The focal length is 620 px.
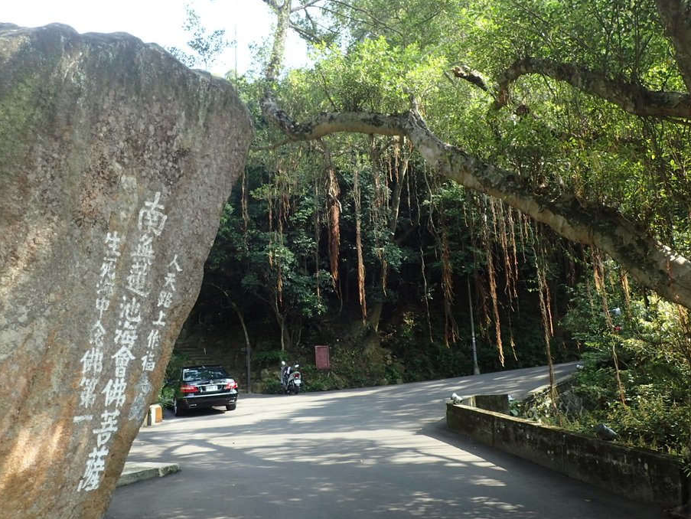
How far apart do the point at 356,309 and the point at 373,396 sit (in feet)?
30.0

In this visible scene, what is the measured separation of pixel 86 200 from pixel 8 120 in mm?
551

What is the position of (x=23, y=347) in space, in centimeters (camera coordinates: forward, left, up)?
(310, 162, -45)

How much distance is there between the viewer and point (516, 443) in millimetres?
8562

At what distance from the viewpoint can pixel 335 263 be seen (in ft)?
44.3

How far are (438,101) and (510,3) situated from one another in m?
2.86

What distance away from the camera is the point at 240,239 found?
2337cm

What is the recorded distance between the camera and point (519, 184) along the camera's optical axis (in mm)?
6425

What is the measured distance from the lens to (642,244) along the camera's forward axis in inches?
215

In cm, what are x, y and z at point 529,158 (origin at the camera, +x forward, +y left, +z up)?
(664, -197, 108)

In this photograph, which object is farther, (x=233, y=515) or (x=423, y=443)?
(x=423, y=443)

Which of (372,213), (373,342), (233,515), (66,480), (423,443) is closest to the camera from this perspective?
(66,480)

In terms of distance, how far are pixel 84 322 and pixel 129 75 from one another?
1.45m

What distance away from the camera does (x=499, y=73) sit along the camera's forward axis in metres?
7.21

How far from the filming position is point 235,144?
4129 millimetres

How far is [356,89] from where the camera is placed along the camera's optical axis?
875cm

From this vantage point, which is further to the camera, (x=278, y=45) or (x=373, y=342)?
(x=373, y=342)

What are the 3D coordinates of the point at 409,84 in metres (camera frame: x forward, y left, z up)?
(8.39, -0.86, 2.36)

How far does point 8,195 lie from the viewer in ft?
10.3

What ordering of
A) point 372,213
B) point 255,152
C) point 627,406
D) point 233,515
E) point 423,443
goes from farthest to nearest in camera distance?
point 372,213
point 255,152
point 423,443
point 627,406
point 233,515

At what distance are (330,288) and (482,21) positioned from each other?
1836 centimetres

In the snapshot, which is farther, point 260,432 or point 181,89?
point 260,432

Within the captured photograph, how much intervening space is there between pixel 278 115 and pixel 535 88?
12.2 feet
